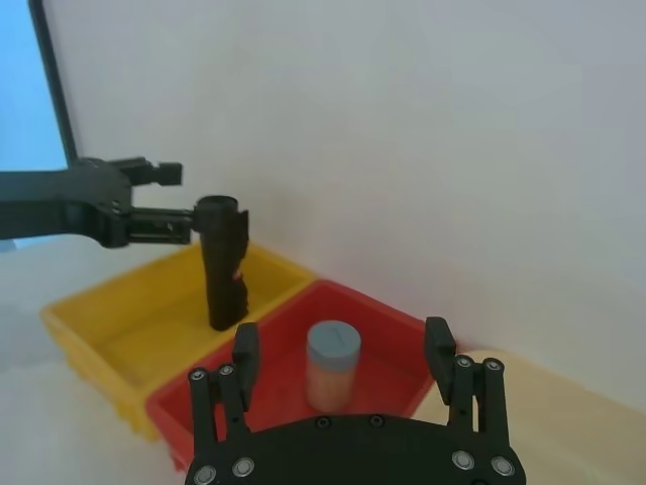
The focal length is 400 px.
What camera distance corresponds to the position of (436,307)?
41.3 cm

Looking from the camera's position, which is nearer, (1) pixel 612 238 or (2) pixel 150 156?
(1) pixel 612 238

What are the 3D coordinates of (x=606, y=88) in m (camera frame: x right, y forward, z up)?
(0.195, 0.271, 0.106)

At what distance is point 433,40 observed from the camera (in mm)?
327

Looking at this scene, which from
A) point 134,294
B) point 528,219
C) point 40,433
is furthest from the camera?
point 134,294

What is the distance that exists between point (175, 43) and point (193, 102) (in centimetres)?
7.5

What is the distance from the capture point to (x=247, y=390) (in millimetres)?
143

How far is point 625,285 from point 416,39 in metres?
0.258

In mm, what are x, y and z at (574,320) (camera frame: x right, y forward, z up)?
(214, 336, -67)

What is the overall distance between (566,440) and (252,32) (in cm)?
51.4

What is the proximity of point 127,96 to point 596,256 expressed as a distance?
648mm

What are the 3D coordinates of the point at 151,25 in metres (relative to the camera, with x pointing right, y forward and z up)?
(-0.228, 0.525, 0.288)

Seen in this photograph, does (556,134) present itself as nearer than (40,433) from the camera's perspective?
Yes

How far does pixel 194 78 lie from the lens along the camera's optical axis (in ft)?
1.678

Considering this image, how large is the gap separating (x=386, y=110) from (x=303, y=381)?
0.289 m

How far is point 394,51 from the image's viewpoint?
349 mm

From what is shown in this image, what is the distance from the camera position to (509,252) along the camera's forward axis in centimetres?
34.9

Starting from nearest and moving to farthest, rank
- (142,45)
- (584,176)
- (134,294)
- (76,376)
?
(584,176)
(76,376)
(134,294)
(142,45)

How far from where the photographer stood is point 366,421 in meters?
0.110

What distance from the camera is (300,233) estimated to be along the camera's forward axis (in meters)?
0.493

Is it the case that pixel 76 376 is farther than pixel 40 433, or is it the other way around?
pixel 76 376

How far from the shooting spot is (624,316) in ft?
1.026

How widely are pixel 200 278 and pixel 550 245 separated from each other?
0.425 m
